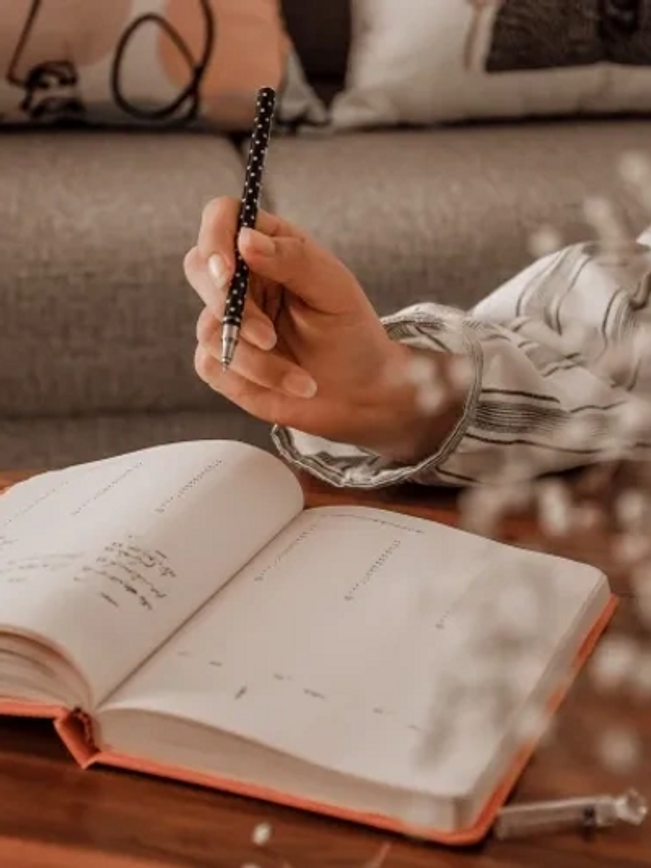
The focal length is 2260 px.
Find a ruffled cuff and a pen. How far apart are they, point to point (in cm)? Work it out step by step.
Ruffled cuff: at (371, 463), depth ≈ 117.2 cm
Pen: at (248, 222), depth ≈ 109.6 cm
Offset across the image ≈ 13.3 cm
Depth offset = 117.2 - 109.6 = 7.6 cm
Distance = √(offset across the image² + depth offset²) = √(13.3² + 7.6²) = 15.3 cm
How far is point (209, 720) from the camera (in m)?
0.903
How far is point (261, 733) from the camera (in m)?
0.899
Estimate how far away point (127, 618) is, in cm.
95.5
